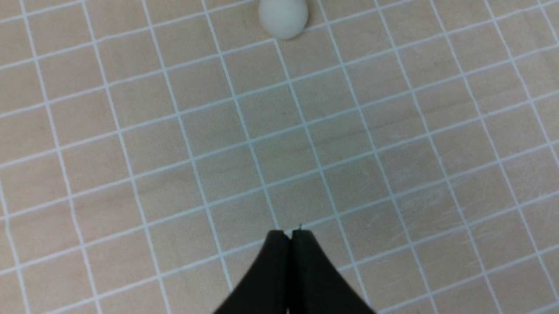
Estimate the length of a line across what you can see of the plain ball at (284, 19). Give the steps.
True span ≈ 3.8 cm
Edge pixels: (259, 19), (307, 19)
Span in the image = 307 - 259 = 48 px
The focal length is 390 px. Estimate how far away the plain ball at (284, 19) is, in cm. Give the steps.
Depth = focal length · true span / span in the image = 390 · 3.8 / 48 = 30.9 cm
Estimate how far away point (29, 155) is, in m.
0.30
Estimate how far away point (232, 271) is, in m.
0.30
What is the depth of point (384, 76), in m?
0.33
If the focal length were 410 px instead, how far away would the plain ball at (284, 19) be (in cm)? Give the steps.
Depth = focal length · true span / span in the image = 410 · 3.8 / 48 = 32.5 cm
